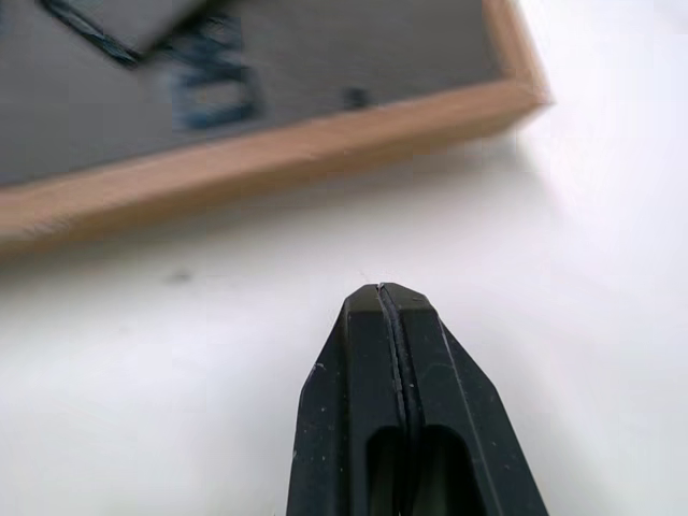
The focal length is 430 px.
The camera depth at the spot at <426, 313> is 74 millimeters.
From where the picture was taken, the spot at <313, 118> is about 108 millimeters away.
When the spot at <492, 448> and the spot at <183, 300> are compared by distance to the camera, the closer is the spot at <492, 448>.
The spot at <176, 287> is at a depth of 109 millimeters.
The camera is separated from the spot at <343, 352> by 71 millimeters.
Judging by eye, the spot at <376, 319> is 74 millimeters from the camera.
A string stretched from the spot at <376, 319> to the spot at <343, 352> would measure 8 millimeters.
